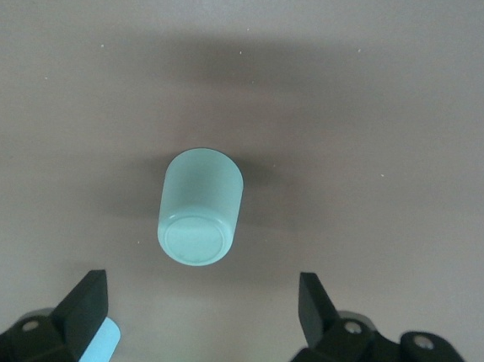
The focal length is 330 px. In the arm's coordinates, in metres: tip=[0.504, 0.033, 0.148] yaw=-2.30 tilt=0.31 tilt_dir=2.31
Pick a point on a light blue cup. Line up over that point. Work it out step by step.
Light blue cup: at (202, 191)
Where the gripper would land: (217, 183)
Error right in the picture: about -0.011 m
Error up in the picture: about -0.002 m
Picture right, in the arm's axes = (cos(yaw), sin(yaw)) = (cos(-2.30), sin(-2.30)) = (-0.666, -0.746)
Picture up, in the arm's axes = (-sin(yaw), cos(yaw)) = (0.746, -0.666)
Move = error right * picture right + error up * picture up = -0.011 * (-0.666, -0.746) + (-0.002) * (0.746, -0.666) = (0.006, 0.010) m
Goal = tip + move = (0.504, 0.033) + (0.006, 0.010) = (0.510, 0.043) m
Distance to move = sqrt(0.006^2 + 0.010^2) = 0.012 m
Lined up before the move (within 0.02 m)? 0.012 < 0.02, so yes
